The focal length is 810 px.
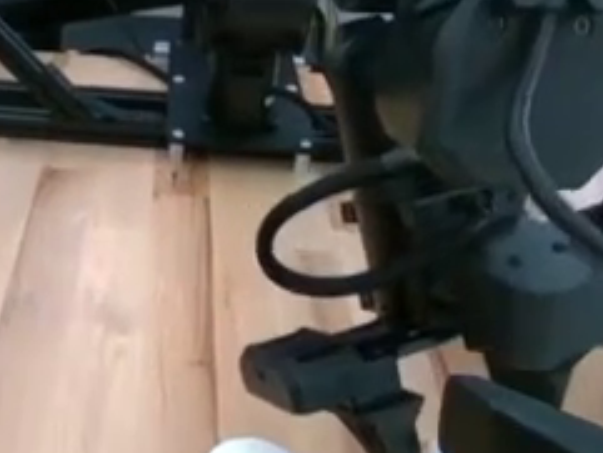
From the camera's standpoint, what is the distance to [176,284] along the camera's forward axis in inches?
21.82

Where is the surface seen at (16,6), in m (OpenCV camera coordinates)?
(-0.286, -0.223, 0.792)

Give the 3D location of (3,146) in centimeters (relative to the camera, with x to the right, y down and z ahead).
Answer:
(-25.2, -6.9, 66.3)

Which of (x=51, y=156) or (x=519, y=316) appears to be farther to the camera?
(x=51, y=156)

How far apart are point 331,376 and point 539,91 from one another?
12.4cm

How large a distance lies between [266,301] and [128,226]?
12.3 centimetres

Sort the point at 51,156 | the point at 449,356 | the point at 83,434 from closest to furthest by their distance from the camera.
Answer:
the point at 83,434, the point at 449,356, the point at 51,156

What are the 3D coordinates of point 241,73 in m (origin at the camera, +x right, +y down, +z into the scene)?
(-0.052, -0.125, 0.681)

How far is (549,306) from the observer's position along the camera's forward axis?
312mm

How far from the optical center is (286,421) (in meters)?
0.473

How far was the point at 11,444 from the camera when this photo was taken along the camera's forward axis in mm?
416

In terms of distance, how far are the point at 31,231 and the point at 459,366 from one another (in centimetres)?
30.6

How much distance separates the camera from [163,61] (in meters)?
0.830

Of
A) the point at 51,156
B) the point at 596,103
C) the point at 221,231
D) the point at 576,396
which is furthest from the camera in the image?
the point at 51,156

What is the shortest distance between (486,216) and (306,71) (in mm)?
548

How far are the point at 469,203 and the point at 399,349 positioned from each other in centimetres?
6.3

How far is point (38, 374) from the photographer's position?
1.512 ft

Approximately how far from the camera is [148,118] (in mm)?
697

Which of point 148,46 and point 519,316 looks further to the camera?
point 148,46

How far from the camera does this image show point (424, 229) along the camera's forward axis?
0.343 m

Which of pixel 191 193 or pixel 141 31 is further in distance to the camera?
pixel 141 31

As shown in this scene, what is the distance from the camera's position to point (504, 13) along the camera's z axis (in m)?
0.276

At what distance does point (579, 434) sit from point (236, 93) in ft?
2.017
